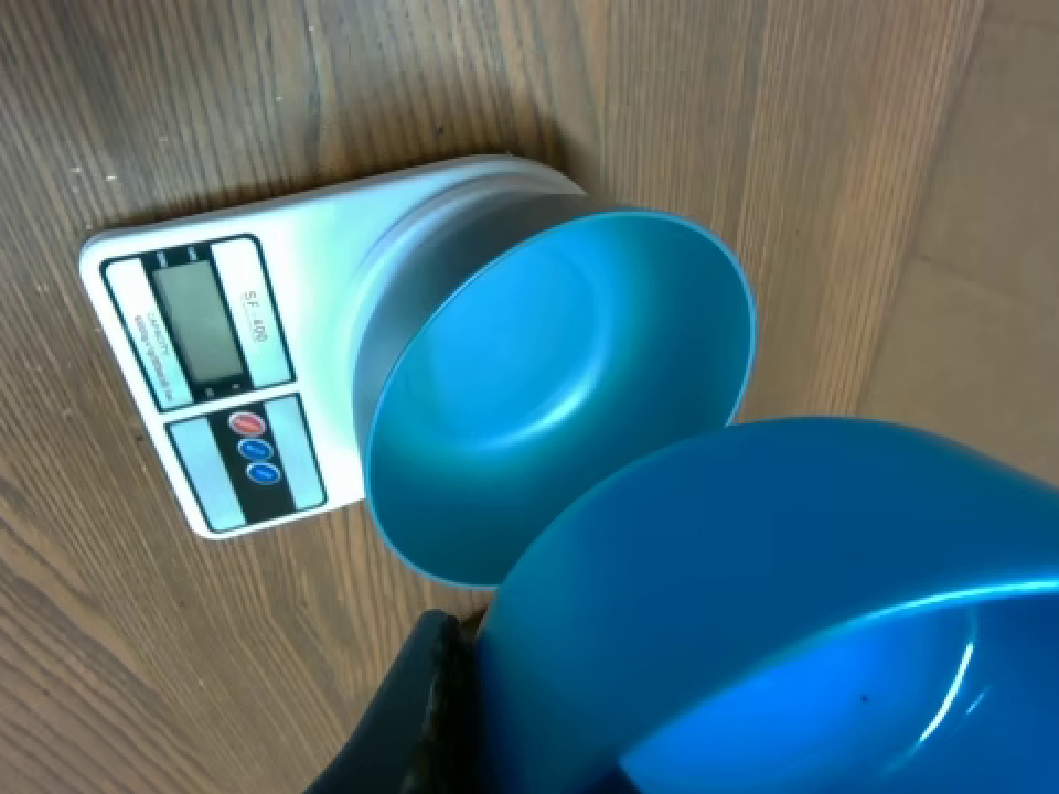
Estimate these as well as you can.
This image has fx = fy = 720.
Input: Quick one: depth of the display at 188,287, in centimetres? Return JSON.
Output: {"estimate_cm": 26.1}
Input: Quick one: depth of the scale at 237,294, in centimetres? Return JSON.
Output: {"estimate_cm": 26.9}
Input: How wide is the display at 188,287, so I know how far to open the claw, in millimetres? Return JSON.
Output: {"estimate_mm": 20}
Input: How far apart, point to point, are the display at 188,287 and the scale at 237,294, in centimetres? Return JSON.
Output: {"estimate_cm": 1.7}
